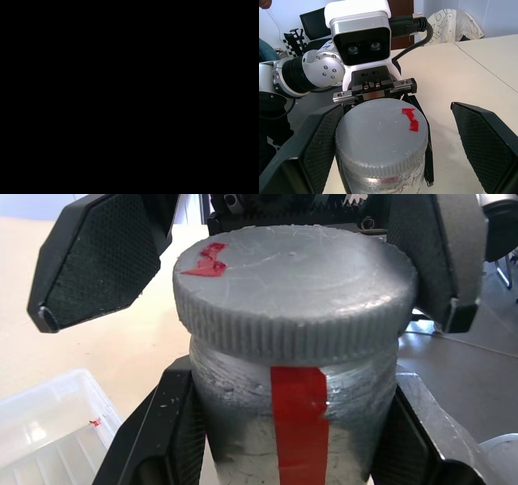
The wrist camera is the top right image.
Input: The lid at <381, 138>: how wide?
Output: Something like 4.4 cm.
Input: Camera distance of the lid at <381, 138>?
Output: Maybe 7.6 cm.
